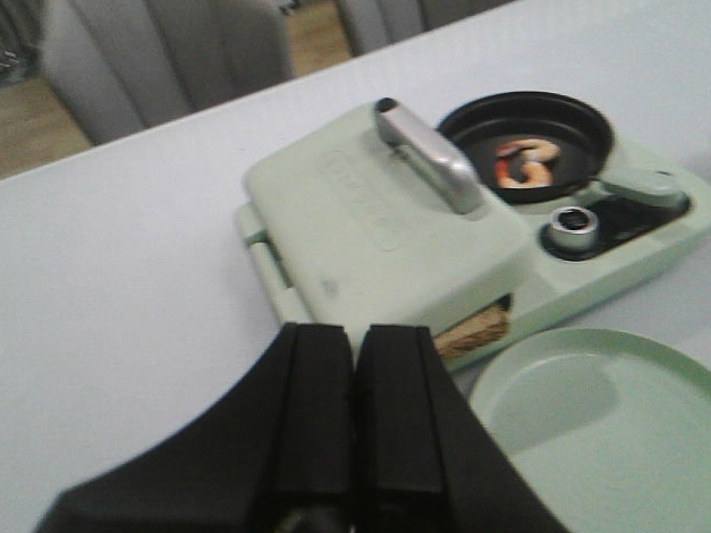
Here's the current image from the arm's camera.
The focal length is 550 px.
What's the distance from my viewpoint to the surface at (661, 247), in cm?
~42.4 cm
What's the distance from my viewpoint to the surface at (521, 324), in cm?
~41.2 cm
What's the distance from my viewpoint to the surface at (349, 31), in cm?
~121.3 cm
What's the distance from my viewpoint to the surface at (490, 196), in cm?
~40.1 cm
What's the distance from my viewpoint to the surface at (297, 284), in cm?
~41.4 cm
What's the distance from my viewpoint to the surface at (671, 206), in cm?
~44.6 cm
